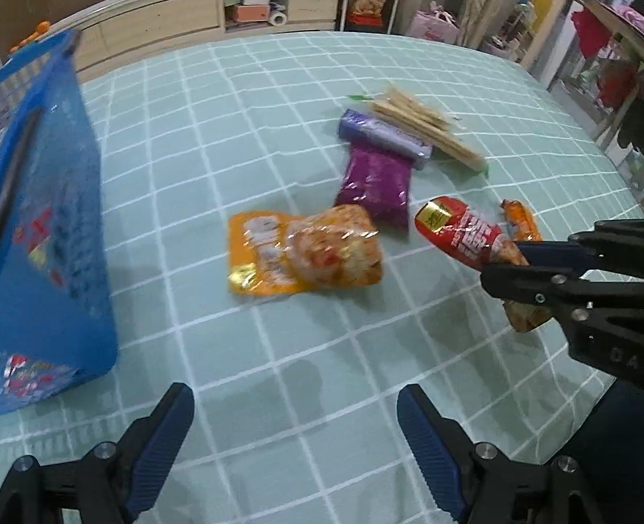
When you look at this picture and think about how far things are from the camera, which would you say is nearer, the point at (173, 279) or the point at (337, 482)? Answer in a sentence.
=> Weighing the point at (173, 279) against the point at (337, 482) for camera distance, the nearer is the point at (337, 482).
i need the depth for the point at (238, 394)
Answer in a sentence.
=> The estimated depth of the point at (238, 394) from the camera is 147 mm.
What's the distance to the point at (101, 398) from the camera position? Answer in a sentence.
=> Relative to the camera, the point at (101, 398) sits at a depth of 132 mm.
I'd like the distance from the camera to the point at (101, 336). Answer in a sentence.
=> The point at (101, 336) lies at roughly 125 mm from the camera.
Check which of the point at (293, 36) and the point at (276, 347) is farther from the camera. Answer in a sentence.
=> Measured from the camera, the farther of the point at (293, 36) and the point at (276, 347) is the point at (293, 36).
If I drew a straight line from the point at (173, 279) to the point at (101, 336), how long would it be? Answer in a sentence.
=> Going straight from the point at (173, 279) to the point at (101, 336) covers 59 mm.
